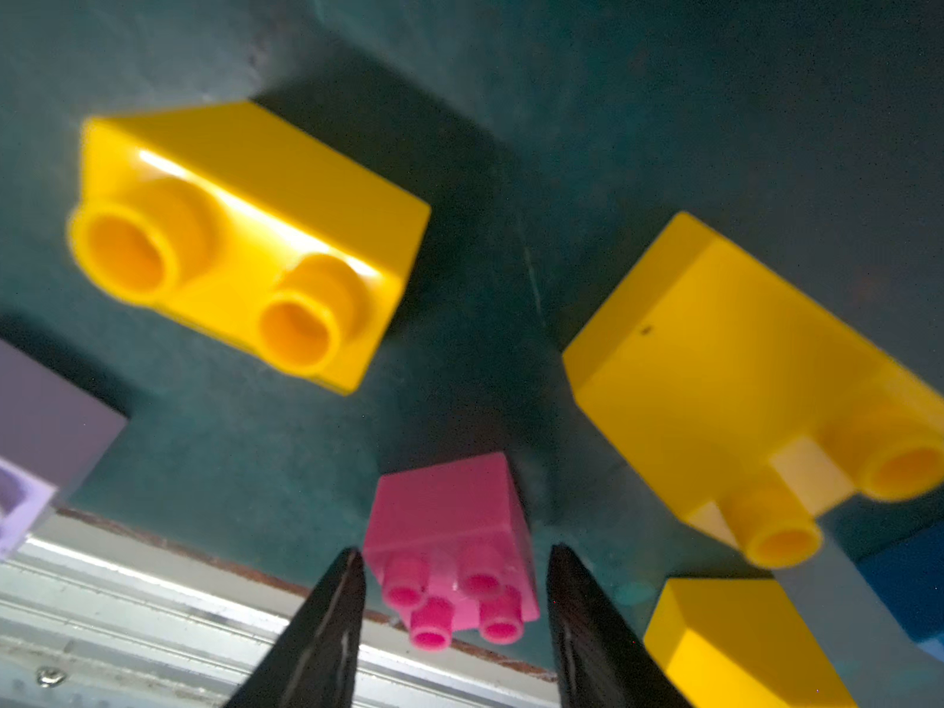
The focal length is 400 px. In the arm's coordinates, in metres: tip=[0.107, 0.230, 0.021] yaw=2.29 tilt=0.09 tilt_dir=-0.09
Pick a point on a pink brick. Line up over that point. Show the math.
Pink brick: pixel (441, 509)
Where the gripper would land: (447, 575)
Gap right in the image ≈ -0.001 m
Gap up in the image ≈ 0.021 m
Image right, in the arm's axes = (cos(yaw), sin(yaw)) = (cos(2.29), sin(2.29)) = (-0.659, 0.752)
Image up, in the arm's axes = (-sin(yaw), cos(yaw)) = (-0.752, -0.659)
Move = gap right × image right + gap up × image up = -0.001 × (-0.659, 0.752) + 0.021 × (-0.752, -0.659) = (-0.015, -0.015) m
New position = tip + move = (0.107, 0.230) + (-0.015, -0.015) = (0.092, 0.215) m
Distance to move = √((-0.015)² + (-0.015)²) = 0.021 m
Lined up before the move (within 0.02 m)? 0.021 ≥ 0.02, so no
